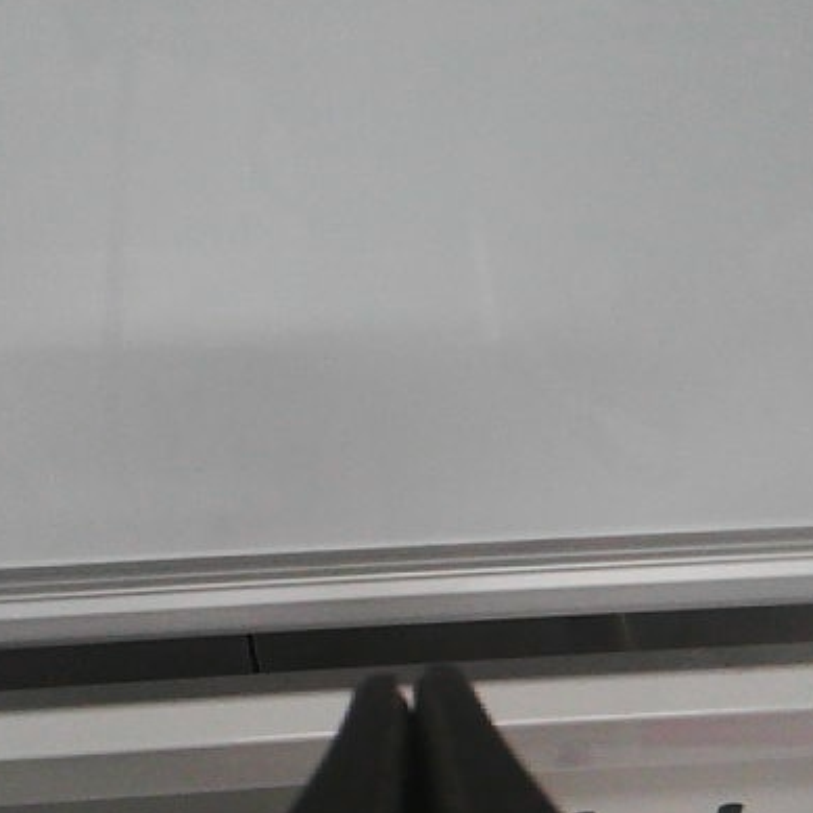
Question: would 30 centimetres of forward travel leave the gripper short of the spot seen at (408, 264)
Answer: no

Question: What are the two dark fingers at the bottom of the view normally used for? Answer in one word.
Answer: Gripping

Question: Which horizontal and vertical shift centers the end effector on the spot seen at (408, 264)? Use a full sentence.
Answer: Centering the claw on the spot seen at (408, 264) means moving it 0.0 centimetres to the left and 3.2 centimetres up.

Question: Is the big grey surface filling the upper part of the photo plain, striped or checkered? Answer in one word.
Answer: Plain

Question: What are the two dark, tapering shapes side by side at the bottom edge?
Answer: The gripper's fingers

